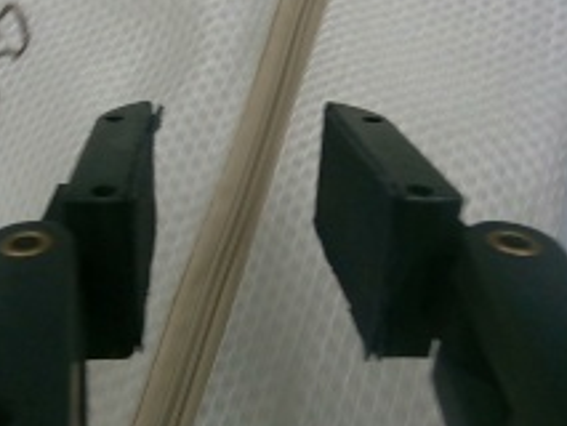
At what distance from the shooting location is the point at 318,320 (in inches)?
5.39

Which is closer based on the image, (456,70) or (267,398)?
(267,398)

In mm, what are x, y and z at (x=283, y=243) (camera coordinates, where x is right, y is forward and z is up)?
(-1, 144, -7)

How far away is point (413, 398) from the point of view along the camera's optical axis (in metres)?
0.127

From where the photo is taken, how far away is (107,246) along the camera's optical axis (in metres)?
0.083

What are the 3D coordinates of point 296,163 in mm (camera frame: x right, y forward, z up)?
(3, 154, 13)

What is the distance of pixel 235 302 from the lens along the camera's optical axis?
0.141 meters

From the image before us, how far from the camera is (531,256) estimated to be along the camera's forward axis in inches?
2.93

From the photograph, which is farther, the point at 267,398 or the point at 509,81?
the point at 509,81

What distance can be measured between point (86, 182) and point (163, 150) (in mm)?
69

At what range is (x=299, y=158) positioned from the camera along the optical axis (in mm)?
155

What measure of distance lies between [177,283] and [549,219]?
91mm

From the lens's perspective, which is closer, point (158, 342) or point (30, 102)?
point (158, 342)

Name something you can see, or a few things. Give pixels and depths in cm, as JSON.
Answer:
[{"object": "tan zipper", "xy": [264, 139], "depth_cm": 15.5}]

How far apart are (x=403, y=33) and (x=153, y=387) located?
0.404ft

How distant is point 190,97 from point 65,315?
10.4 cm

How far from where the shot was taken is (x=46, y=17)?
171mm

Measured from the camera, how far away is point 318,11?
0.576ft
